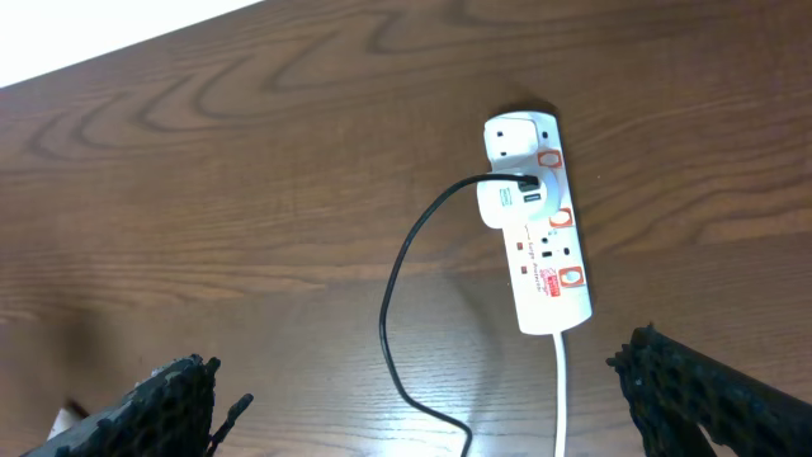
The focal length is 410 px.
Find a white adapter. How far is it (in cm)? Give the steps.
Location: (528, 210)
Edge pixels: (508, 113), (551, 333)
Size in the image = sqrt((551 - 508)^2 + (333 - 113)^2) = 224 px
Actual size ≈ 20.7 cm
Depth = focal length * actual size / size in the image = 410 * 20.7 / 224 = 37.9 cm
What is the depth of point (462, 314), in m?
0.420
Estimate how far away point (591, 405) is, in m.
0.384
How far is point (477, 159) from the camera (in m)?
0.422
